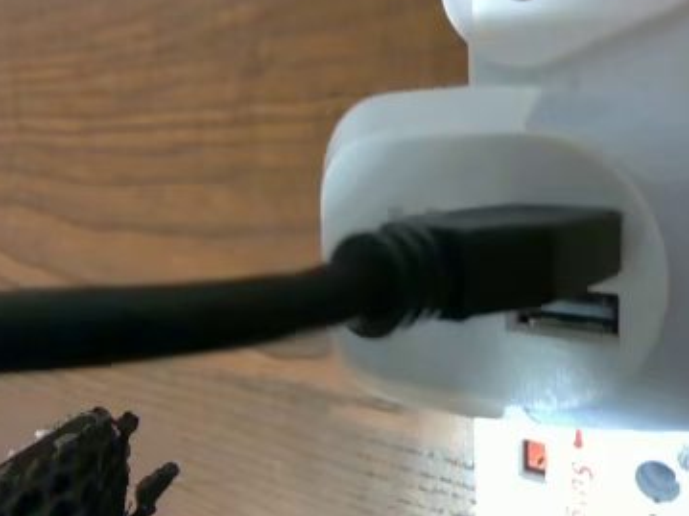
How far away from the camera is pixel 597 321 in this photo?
0.243 feet

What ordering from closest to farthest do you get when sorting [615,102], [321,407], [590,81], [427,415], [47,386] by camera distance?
[615,102] → [590,81] → [427,415] → [321,407] → [47,386]

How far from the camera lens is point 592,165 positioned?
2.78 inches

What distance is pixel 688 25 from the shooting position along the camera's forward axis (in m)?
0.088

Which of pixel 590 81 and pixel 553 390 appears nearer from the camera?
pixel 553 390

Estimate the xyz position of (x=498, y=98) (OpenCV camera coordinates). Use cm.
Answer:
(2.1, -2.2, 8.3)

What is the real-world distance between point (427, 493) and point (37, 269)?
0.648ft

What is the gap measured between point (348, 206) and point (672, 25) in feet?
0.189

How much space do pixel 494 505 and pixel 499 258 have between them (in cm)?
9.1

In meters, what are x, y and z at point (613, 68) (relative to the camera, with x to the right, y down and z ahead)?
(0.044, -0.031, 0.096)

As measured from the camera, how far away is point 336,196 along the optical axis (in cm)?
9.7

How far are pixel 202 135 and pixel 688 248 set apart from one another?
16.4cm

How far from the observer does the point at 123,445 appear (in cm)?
10.7

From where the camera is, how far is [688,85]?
90mm

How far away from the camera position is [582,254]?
60mm

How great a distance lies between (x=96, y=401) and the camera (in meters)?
0.267

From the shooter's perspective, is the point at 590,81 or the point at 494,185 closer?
the point at 494,185

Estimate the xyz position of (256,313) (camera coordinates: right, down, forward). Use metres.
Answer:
(-0.006, 0.004, 0.042)

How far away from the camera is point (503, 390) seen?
83 mm

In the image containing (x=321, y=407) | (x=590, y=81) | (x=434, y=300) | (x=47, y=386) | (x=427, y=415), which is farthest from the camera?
(x=47, y=386)

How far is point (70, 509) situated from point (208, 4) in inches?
5.97

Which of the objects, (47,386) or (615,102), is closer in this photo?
(615,102)

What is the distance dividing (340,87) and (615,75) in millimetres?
84
